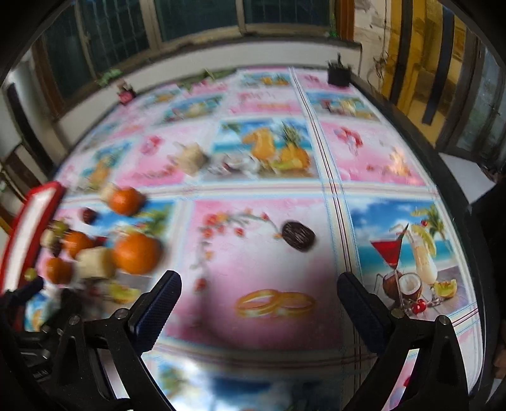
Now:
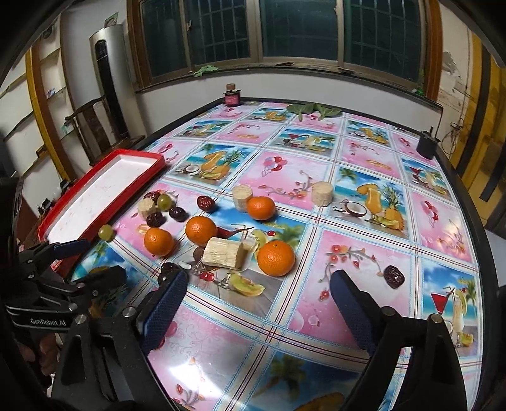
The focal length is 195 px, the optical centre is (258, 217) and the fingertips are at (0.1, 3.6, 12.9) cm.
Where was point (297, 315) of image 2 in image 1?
[172, 317]
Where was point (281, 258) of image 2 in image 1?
[139, 251]
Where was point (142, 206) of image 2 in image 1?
[45, 240]
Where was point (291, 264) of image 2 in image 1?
[158, 255]
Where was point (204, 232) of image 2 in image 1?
[77, 248]
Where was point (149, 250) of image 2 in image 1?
[53, 282]
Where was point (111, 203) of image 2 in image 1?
[29, 246]
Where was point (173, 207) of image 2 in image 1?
[66, 230]
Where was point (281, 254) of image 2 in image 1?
[138, 247]
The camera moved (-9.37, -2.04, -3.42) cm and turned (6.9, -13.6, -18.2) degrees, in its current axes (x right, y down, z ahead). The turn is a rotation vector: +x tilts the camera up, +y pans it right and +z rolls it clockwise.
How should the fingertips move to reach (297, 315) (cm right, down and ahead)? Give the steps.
In image 1: (172, 317)
Lens distortion: too large to triangulate
Depth ≈ 16.1 cm
Right of the camera ≈ 3.6 cm
Down from the camera ≈ 9.0 cm
Offset = (right, down, depth) − fingertips = (3.6, 9.0, 16.1) − (0.1, 3.6, 12.9) = (3.5, 5.4, 3.2) cm
Between the fingers? no
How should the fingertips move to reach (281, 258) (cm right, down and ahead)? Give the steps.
In image 1: (139, 251)
Lens distortion: too large to triangulate
Depth ≈ 17.7 cm
Right of the camera = (x − centre x) × depth / focal length = (281 − 258) × 17.7 / 195 = 2.1 cm
Down from the camera = (y − centre y) × depth / focal length = (258 − 217) × 17.7 / 195 = 3.7 cm
Offset = (right, down, depth) − fingertips = (2.1, 3.7, 17.7) − (0.1, 3.6, 12.9) = (2.0, 0.1, 4.8) cm
Between the fingers? no
